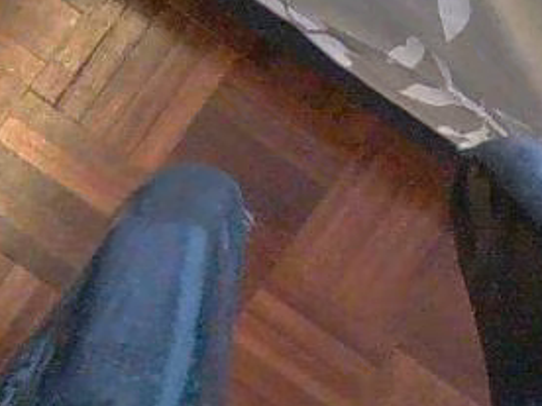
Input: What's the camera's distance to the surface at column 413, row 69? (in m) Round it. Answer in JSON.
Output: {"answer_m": 0.44}
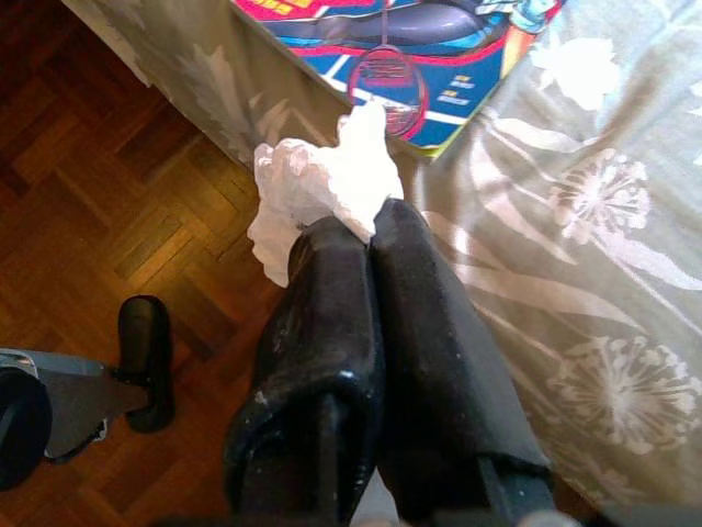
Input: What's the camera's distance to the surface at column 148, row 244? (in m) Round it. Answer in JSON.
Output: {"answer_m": 0.71}
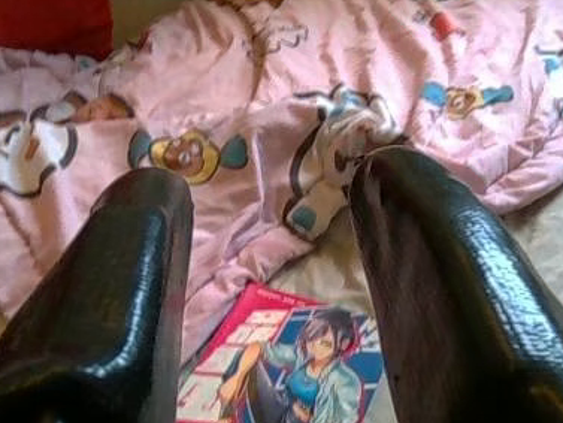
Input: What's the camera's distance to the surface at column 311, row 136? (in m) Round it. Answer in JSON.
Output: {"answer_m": 0.64}
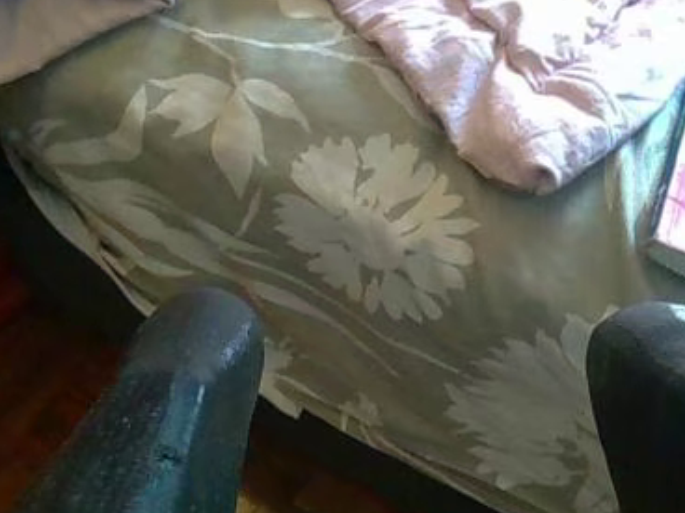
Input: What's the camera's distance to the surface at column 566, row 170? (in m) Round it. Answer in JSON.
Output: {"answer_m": 0.33}
